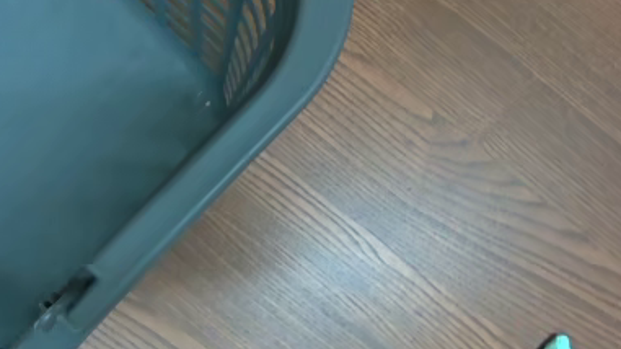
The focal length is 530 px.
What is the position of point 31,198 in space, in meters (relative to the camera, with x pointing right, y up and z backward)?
(-0.226, -0.019, -0.425)

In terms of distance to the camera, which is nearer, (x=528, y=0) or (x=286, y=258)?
(x=286, y=258)

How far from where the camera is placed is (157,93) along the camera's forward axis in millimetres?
444

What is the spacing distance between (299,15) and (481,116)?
34.1 cm

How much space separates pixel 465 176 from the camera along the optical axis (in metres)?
0.480

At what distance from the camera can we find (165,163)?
43.9cm

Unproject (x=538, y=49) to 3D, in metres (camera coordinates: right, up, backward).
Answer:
(0.213, 0.116, -0.500)

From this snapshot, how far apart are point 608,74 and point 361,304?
1.054 ft

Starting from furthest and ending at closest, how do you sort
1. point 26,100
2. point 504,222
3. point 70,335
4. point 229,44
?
point 504,222
point 26,100
point 229,44
point 70,335

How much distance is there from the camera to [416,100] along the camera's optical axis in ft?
1.577

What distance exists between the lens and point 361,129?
47.2 cm

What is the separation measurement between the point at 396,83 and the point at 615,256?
261mm

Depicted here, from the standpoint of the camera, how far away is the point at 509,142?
0.488 metres

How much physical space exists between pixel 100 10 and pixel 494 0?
0.352 meters

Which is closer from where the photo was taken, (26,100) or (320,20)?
(320,20)

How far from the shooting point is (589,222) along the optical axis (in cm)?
49.1

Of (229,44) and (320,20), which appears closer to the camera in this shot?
(320,20)

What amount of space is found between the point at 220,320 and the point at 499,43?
354 mm

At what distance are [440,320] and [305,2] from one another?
35.6 cm

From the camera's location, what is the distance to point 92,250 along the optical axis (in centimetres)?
42.5

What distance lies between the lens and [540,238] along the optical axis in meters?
0.484

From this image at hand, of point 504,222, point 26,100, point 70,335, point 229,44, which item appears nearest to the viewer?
point 70,335

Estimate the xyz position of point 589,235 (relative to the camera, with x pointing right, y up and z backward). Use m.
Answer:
(0.259, -0.057, -0.490)
